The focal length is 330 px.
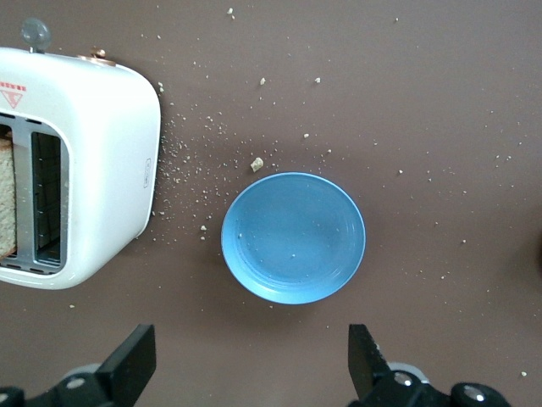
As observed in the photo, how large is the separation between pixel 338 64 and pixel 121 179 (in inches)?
11.14

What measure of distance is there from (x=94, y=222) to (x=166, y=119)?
6.83 inches

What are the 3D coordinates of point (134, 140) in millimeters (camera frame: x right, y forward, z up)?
(-149, 348, 71)

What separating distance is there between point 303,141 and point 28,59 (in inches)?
11.45

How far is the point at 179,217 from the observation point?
1.532 ft

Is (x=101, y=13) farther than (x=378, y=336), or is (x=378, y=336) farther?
(x=378, y=336)

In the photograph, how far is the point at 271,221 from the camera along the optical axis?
1.505 feet

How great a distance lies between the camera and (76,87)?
26.8 cm

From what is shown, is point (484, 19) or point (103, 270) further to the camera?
point (103, 270)

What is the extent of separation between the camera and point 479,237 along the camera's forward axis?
1.533ft

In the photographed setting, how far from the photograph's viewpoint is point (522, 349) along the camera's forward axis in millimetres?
529

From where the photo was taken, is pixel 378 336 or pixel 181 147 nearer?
pixel 181 147

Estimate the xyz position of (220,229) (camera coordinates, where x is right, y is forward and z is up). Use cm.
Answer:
(-7.6, 47.2, -3.2)

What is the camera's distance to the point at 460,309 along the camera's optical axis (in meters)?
0.51

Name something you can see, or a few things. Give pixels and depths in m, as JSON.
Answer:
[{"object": "slice", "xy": [7, 199], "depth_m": 0.292}]

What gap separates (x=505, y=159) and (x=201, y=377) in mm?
575

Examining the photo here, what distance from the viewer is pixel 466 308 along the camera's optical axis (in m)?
0.51

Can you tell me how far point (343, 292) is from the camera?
0.50 meters
